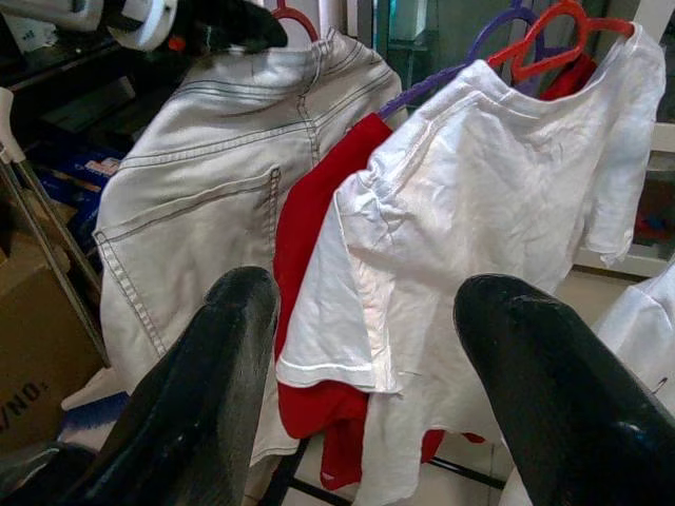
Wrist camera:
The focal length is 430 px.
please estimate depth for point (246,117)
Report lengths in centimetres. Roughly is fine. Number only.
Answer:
35
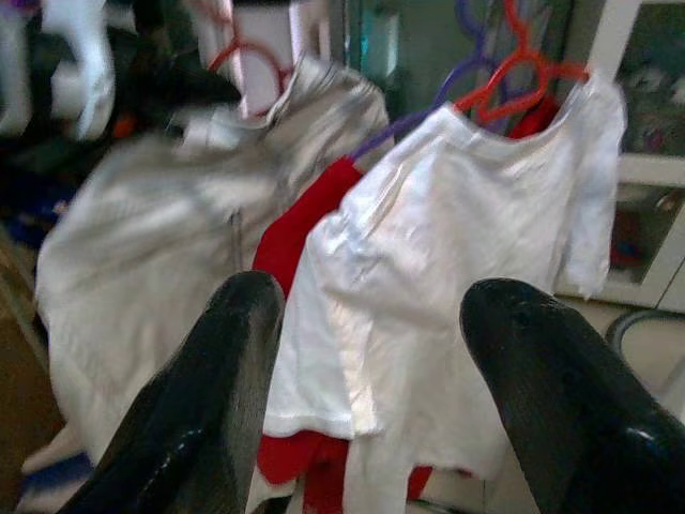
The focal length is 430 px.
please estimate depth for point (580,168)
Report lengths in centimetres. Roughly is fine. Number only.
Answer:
43
